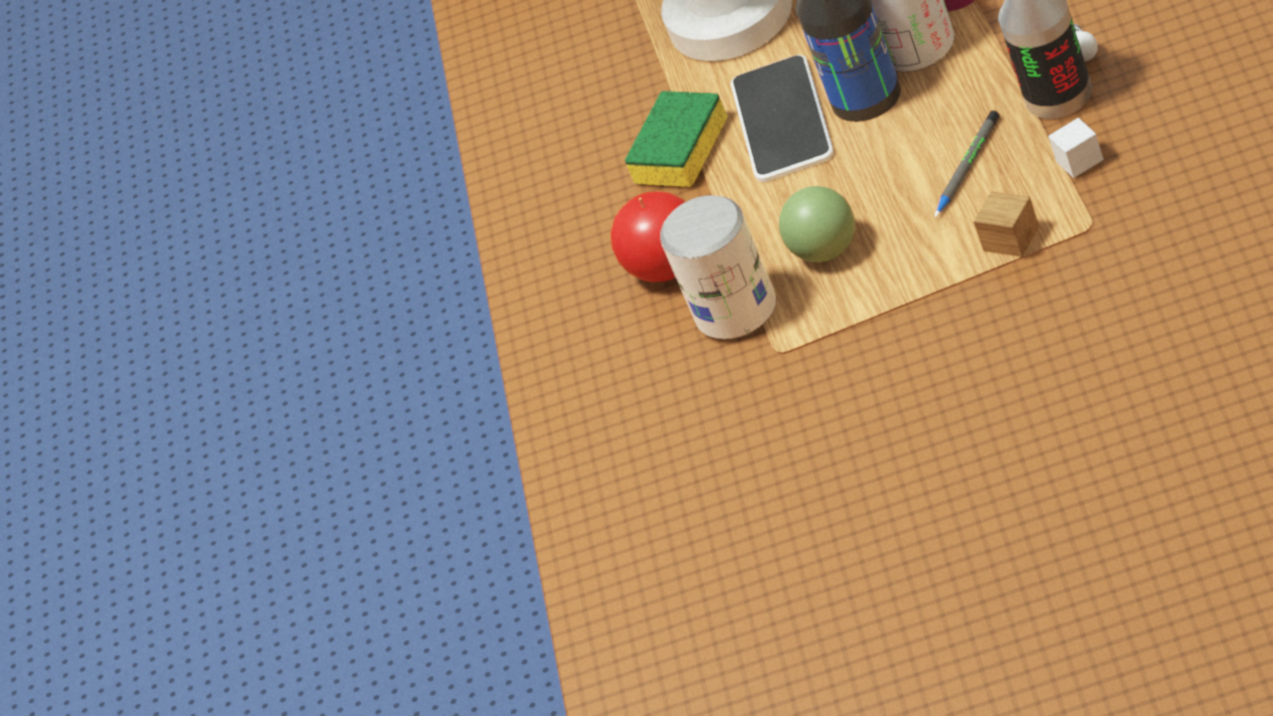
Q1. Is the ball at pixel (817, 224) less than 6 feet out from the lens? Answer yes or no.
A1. no

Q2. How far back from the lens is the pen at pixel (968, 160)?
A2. 10 feet

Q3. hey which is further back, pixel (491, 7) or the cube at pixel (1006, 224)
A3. pixel (491, 7)

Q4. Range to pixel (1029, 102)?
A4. 10 feet

